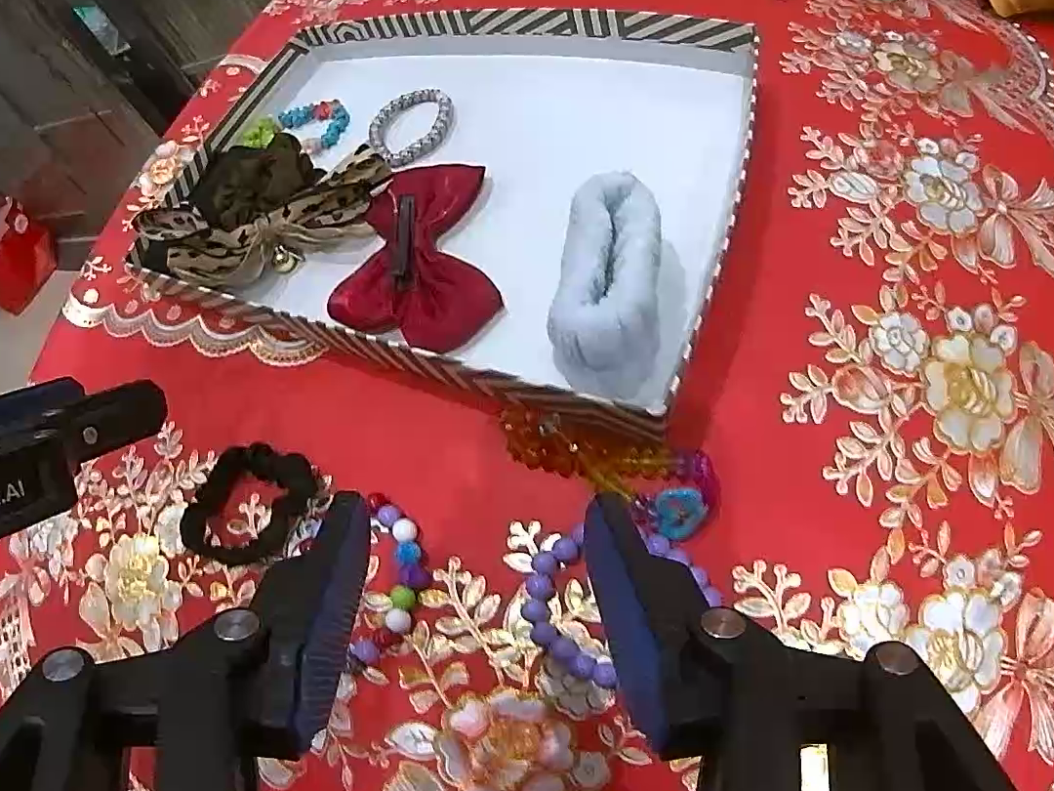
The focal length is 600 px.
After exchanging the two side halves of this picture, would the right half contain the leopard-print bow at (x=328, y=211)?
yes
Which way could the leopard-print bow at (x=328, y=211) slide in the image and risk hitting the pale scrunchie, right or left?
right
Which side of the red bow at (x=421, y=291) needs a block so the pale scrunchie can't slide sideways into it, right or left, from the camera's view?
right
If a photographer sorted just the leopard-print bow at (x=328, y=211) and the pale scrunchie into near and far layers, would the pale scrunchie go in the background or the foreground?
the foreground
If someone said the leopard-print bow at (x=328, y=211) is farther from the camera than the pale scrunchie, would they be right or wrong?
right
